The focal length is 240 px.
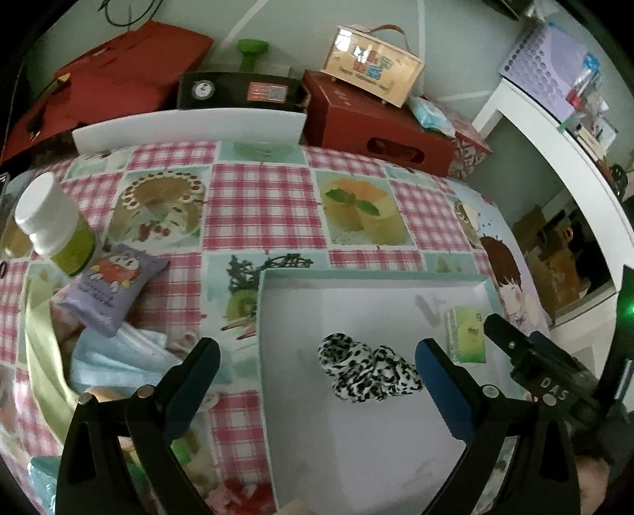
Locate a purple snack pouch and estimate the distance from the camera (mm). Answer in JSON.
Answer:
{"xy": [111, 287], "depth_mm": 132}

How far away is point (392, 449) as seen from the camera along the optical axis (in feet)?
0.538

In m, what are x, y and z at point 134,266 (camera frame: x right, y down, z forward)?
(-0.146, -0.005, 0.156)

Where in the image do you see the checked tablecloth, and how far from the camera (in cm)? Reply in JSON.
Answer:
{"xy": [262, 202], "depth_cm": 24.9}

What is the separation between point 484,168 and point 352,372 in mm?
1108

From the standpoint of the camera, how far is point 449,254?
30.0 centimetres

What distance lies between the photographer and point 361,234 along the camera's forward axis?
0.267 metres

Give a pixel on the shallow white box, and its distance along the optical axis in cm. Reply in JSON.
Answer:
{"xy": [396, 456], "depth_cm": 16.1}

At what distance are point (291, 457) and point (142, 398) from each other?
13.6 centimetres

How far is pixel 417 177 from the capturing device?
37.0 cm

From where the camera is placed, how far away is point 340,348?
16.0cm

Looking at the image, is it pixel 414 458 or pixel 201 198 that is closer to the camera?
pixel 414 458

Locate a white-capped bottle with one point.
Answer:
(56, 226)

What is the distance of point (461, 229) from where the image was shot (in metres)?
0.340

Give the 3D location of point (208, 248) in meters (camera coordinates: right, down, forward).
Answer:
(-0.099, -0.022, 0.209)

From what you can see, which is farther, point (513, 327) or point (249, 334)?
point (249, 334)

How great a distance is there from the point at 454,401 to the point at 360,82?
0.562m

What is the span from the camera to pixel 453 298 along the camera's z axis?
26.2 centimetres

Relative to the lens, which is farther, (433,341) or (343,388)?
(343,388)

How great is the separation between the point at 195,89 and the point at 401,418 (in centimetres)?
45.4

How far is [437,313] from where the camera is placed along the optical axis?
24.5 centimetres
